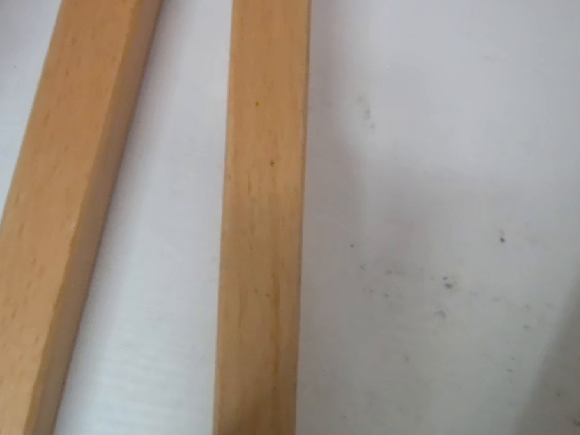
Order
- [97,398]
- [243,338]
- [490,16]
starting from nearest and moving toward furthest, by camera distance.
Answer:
[243,338] → [97,398] → [490,16]

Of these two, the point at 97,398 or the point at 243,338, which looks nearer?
the point at 243,338

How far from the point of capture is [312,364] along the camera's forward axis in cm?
11.7

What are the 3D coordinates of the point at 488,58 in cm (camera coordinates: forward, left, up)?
(13.6, -6.2, 4.6)

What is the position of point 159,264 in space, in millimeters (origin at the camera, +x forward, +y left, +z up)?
(120, 36, -13)

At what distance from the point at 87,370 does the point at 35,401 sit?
0.051 ft

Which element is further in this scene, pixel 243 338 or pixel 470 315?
pixel 470 315

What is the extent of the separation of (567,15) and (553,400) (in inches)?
4.43

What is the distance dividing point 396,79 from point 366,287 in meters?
0.06

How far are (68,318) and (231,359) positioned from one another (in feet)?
0.16

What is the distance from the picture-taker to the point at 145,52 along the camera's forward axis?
0.13 metres

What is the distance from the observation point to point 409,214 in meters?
0.12

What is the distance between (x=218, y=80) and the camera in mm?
130

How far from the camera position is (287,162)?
3.91 inches

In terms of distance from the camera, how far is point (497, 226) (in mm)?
126

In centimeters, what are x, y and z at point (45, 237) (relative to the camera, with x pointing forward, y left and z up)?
(10.6, 5.9, -0.5)

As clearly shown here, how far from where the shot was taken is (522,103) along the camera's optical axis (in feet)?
0.44

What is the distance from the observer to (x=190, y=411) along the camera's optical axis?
4.45 inches

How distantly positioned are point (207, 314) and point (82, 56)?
7.0cm

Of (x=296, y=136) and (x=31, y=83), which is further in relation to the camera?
(x=31, y=83)

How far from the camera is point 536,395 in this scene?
0.388 ft

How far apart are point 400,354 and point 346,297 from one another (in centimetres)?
2.2

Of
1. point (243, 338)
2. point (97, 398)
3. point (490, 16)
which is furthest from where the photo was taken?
point (490, 16)
